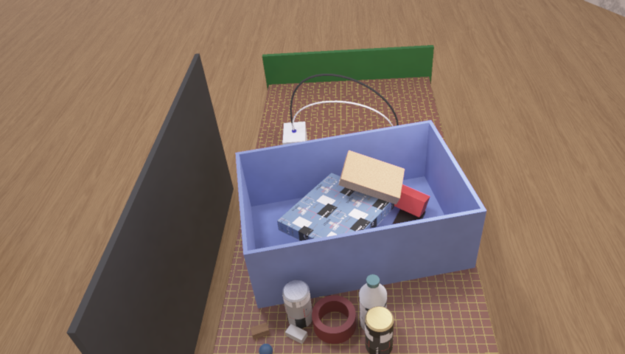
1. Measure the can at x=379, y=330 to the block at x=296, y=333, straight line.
Estimated: 0.2 m.
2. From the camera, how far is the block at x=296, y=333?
Maybe 1.2 m.
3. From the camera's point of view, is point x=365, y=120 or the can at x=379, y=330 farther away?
It's point x=365, y=120.
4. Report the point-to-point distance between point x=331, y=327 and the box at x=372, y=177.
Around 0.4 m.
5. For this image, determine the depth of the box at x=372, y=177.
I'd estimate 1.4 m.
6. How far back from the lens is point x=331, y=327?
It's roughly 1.2 m from the lens.
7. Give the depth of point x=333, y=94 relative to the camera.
Close to 2.1 m.
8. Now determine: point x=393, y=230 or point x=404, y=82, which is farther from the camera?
Point x=404, y=82 is more distant.
